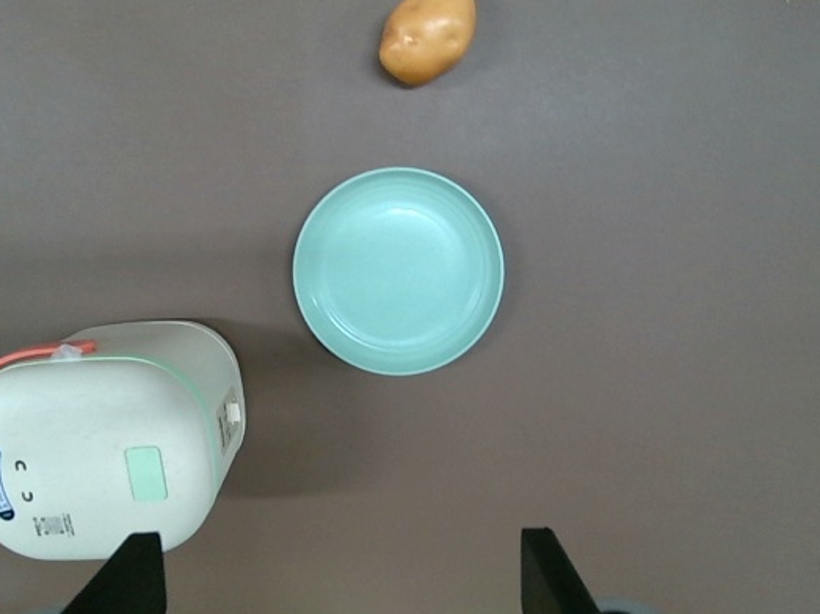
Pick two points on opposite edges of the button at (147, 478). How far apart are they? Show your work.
Physical size ≈ 4.2 cm
Edges: (141, 447), (151, 500)
Apparent size = √((151 - 141)² + (500 - 447)²) = 54 px
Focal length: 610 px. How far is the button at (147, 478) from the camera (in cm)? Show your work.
Distance = focal length × physical size / apparent size = 610 × 4.2 / 54 = 47.4 cm
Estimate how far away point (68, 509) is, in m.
0.46
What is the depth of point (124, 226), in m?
0.59
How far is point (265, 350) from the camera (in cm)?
62.0
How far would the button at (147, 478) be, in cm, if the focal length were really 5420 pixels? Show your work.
Distance = focal length × physical size / apparent size = 5420 × 4.2 / 54 = 421.6 cm
